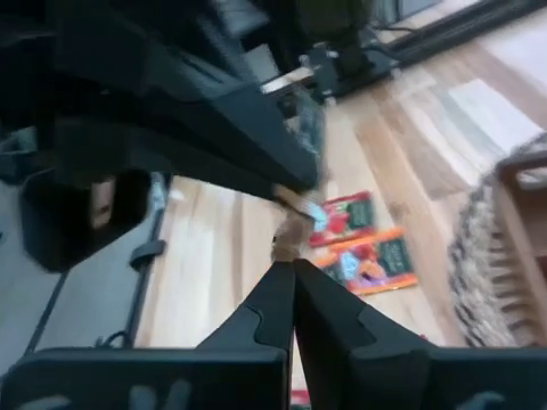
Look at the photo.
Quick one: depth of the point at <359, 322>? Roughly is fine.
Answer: 0.07 meters
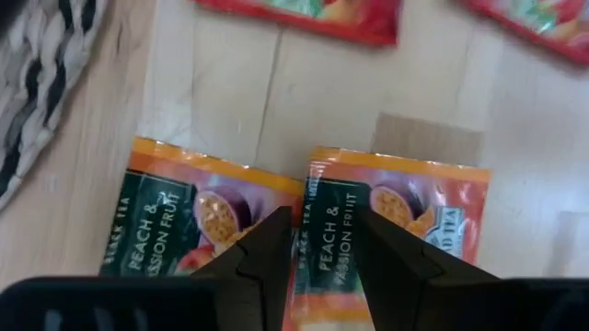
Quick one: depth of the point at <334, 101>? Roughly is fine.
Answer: 0.11 meters
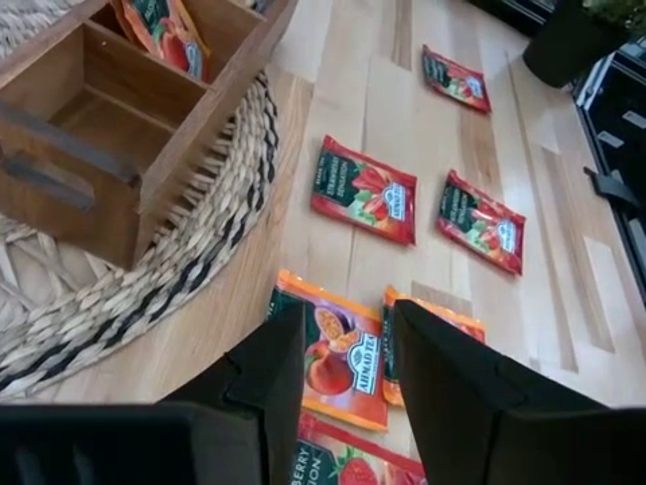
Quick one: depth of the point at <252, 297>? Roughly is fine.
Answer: 0.22 meters
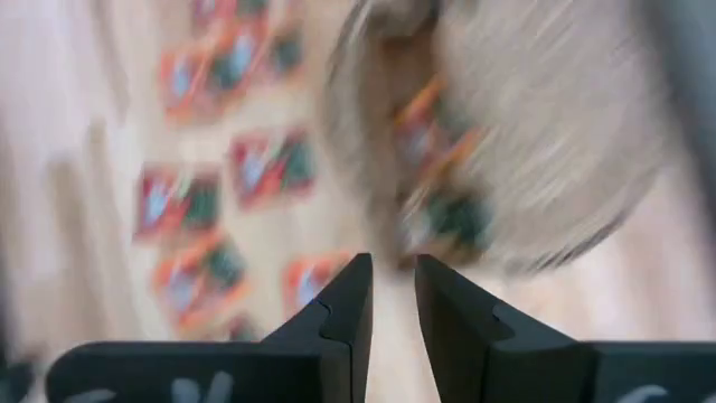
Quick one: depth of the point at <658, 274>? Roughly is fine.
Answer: 0.39 meters
